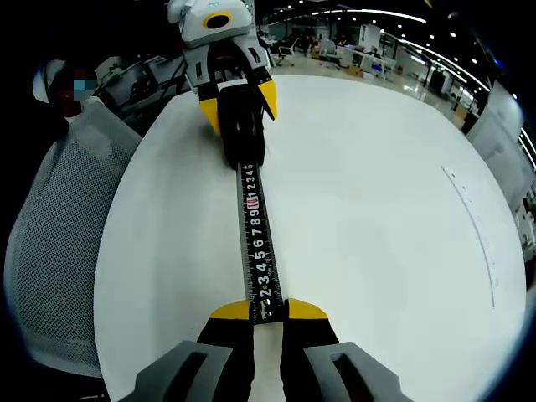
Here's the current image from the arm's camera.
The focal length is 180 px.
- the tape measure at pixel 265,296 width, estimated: 2.5 centimetres.
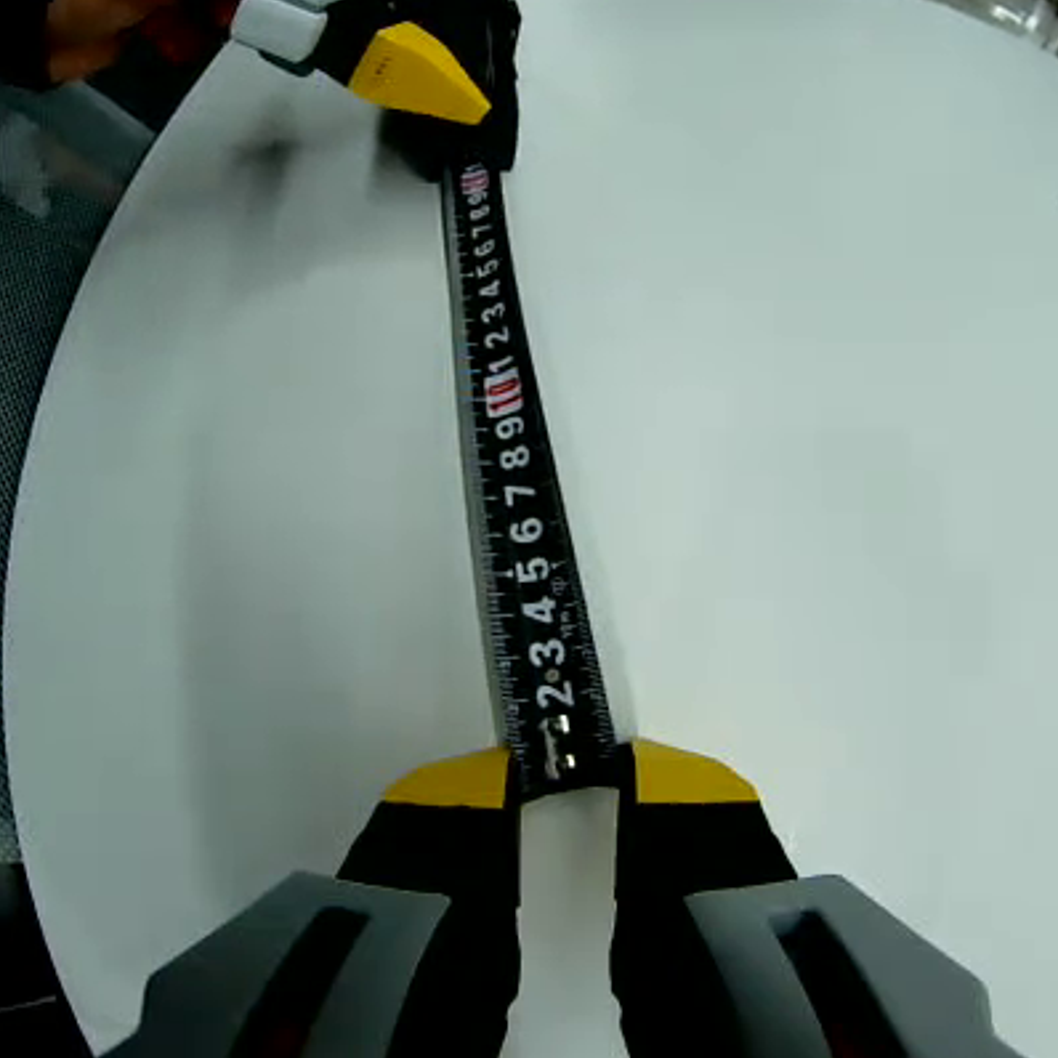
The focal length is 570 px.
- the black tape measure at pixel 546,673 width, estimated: 2.2 centimetres.
